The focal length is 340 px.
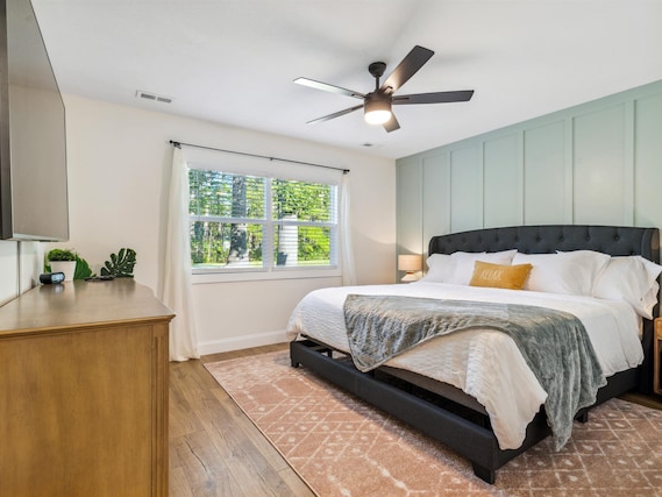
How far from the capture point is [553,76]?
9.12 ft

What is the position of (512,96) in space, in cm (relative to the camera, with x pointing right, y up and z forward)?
(163, 138, 313)

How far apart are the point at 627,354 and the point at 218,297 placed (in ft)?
11.8

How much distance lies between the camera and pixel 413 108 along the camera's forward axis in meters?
3.39

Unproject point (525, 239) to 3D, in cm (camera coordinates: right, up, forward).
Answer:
(207, 10, 370)

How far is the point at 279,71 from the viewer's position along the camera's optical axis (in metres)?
2.65

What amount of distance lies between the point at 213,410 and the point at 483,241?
11.0 ft

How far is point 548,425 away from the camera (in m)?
1.80

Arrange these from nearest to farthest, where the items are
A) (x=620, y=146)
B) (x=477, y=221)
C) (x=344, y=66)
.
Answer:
1. (x=344, y=66)
2. (x=620, y=146)
3. (x=477, y=221)

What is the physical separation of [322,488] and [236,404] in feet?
3.60

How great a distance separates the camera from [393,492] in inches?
62.0

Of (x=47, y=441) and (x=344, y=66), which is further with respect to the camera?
(x=344, y=66)

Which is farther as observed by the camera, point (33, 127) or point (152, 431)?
point (33, 127)

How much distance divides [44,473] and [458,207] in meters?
4.44

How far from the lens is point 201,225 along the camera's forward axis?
3.76 metres

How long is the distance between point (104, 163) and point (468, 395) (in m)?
3.56

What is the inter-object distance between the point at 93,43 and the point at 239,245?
2.26 m

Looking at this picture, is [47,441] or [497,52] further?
[497,52]

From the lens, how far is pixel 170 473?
1.72m

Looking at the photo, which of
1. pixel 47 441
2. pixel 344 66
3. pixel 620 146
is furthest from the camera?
pixel 620 146

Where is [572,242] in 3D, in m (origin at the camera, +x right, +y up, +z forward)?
(2.31, 0.06, 3.34)

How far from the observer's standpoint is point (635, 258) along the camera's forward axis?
9.18 feet

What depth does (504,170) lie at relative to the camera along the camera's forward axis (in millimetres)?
3975
